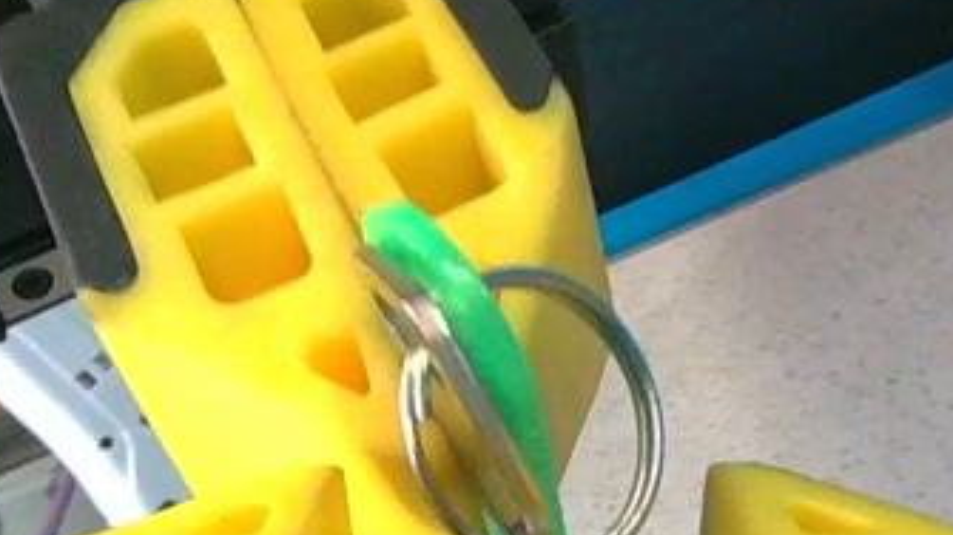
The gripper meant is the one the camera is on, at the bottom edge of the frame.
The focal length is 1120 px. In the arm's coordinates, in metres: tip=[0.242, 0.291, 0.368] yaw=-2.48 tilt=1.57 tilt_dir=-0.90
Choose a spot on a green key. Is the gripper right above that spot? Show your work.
Green key: pixel (456, 317)
Where the gripper would land: (524, 519)
Offset right in the image ≈ 0.002 m
Offset up in the image ≈ 0.004 m
Image right, in the arm's axes = (cos(yaw), sin(yaw)) = (cos(-2.48), sin(-2.48)) = (-0.789, -0.614)
Image up, in the arm's axes = (-sin(yaw), cos(yaw)) = (0.614, -0.789)
Move = offset right · image right + offset up · image up = 0.002 · (-0.789, -0.614) + 0.004 · (0.614, -0.789) = (0.001, -0.004) m
New position = tip + move = (0.242, 0.291) + (0.001, -0.004) = (0.243, 0.287) m
Distance to move = √(0.001² + (-0.004)²) = 0.004 m
Lined up (within 0.02 m)? 0.004 < 0.02, so yes
